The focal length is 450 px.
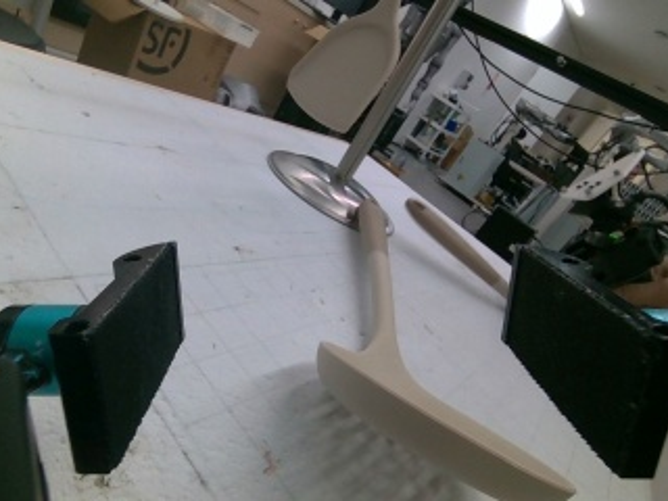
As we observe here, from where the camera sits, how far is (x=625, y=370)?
7.0cm

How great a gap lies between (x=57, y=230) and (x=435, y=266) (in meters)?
0.346

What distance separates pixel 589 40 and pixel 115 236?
17.948 feet

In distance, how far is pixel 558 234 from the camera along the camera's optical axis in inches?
129.42

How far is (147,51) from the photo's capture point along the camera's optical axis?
1.622m

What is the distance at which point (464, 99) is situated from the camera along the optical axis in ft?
15.252

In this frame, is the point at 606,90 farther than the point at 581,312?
Yes

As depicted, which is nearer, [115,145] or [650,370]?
[650,370]

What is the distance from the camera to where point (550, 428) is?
30.3 centimetres

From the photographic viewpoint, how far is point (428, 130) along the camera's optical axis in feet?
15.878

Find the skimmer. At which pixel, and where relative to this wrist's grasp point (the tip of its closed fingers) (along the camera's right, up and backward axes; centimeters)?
(426, 412), offset (2.8, -4.4, -3.1)

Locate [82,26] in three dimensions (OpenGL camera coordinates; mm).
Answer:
(-1245, 1111, -2136)

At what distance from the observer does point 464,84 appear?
4629 millimetres

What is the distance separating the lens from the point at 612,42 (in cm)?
452.2

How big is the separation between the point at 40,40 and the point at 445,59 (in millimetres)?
4320

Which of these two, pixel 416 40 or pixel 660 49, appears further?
pixel 660 49

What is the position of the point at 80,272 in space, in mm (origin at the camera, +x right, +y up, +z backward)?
(-105, -9, -180)
